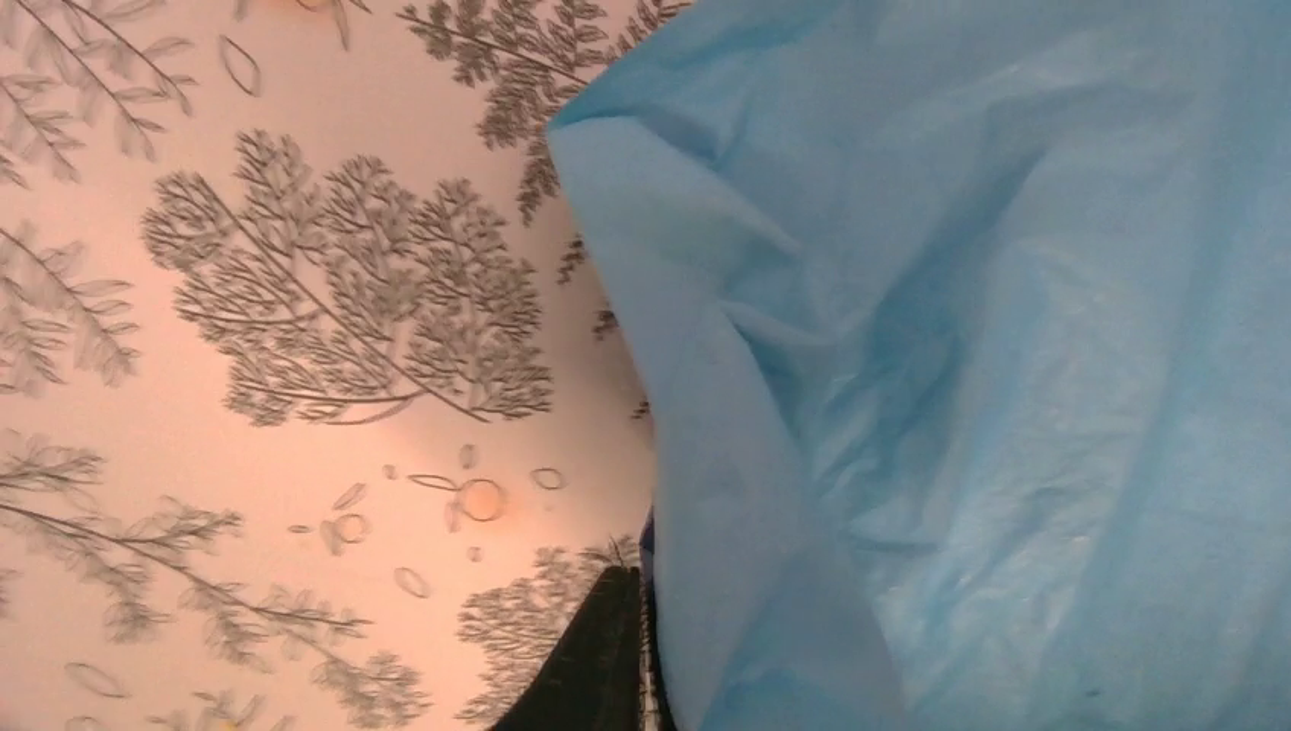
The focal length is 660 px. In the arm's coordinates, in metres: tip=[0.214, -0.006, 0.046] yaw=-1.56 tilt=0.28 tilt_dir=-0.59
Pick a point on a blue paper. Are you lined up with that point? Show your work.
Blue paper: at (933, 204)
Going straight down, the gripper lands at: (629, 492)
Offset right in the picture ~ 0.062 m
Offset up in the picture ~ 0.056 m
Picture right, in the arm's axes = (cos(yaw), sin(yaw)) = (cos(-1.56), sin(-1.56)) = (0.011, -1.000)
Picture up, in the arm's axes = (-sin(yaw), cos(yaw)) = (1.000, 0.011)
Move = offset right * picture right + offset up * picture up = 0.062 * (0.011, -1.000) + 0.056 * (1.000, 0.011) = (0.057, -0.061) m
New position = tip + move = (0.214, -0.006) + (0.057, -0.061) = (0.271, -0.067) m
Length of the move = sqrt(0.057**2 + (-0.061)**2) = 0.083 m
Lined up (within 0.02 m)? 0.083 >= 0.02, so no
